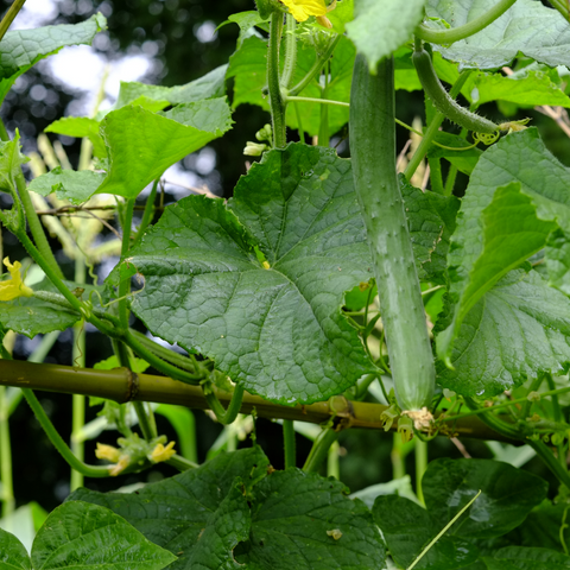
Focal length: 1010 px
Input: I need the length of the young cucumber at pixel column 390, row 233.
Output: around 195 millimeters
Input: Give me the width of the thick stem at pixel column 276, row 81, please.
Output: around 8 millimeters
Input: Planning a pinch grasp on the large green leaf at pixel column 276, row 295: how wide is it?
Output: around 151 millimeters
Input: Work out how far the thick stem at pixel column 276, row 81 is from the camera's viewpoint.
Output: around 658 millimeters
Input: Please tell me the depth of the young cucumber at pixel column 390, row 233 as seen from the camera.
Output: around 556 millimeters
